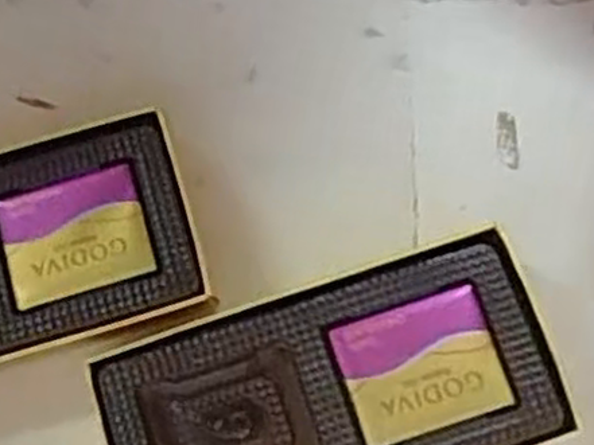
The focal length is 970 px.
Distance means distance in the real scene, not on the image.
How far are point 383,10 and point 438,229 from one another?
0.071 meters

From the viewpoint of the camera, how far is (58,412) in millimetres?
280

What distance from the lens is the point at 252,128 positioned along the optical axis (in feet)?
0.975

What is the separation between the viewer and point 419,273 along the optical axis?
0.262 metres

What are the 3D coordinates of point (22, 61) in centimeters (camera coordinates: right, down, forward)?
(-8.7, -5.1, 30.0)

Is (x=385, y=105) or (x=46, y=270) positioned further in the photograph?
(x=385, y=105)

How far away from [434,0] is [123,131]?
10.9cm

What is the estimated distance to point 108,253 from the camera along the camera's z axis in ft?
0.854

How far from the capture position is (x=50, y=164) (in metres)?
0.265

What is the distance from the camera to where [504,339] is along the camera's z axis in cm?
25.8

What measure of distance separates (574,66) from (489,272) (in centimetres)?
8.0

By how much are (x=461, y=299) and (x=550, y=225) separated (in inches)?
1.90

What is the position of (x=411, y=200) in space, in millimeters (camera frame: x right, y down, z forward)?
(34, -7, 295)

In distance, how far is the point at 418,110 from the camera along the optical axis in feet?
0.979

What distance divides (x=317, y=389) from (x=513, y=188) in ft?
0.287

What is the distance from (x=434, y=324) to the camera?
0.850 feet

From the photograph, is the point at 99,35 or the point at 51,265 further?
the point at 99,35

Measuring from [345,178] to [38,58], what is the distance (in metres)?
0.104

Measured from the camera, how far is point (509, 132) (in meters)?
0.298

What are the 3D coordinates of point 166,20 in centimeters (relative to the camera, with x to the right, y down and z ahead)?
(-4.1, -6.4, 30.2)

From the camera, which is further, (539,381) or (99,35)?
(99,35)
